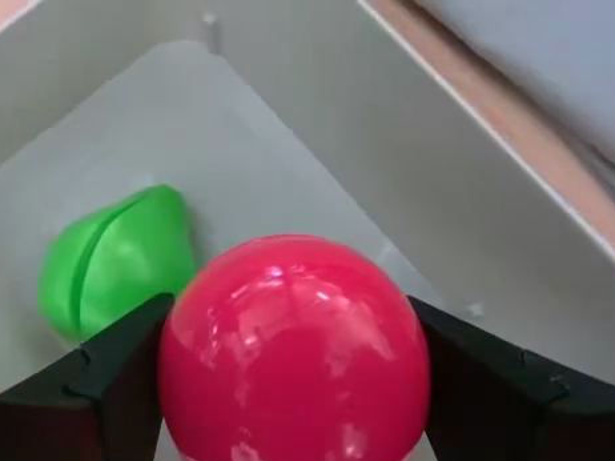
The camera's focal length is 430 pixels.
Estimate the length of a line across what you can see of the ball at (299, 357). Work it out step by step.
Actual size: about 4.9 cm
Endpoints: (160, 357), (426, 357)
Size in the image = 426 - 160 = 266 px
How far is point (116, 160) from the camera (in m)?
0.167
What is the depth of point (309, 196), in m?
0.164
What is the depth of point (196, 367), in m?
0.073
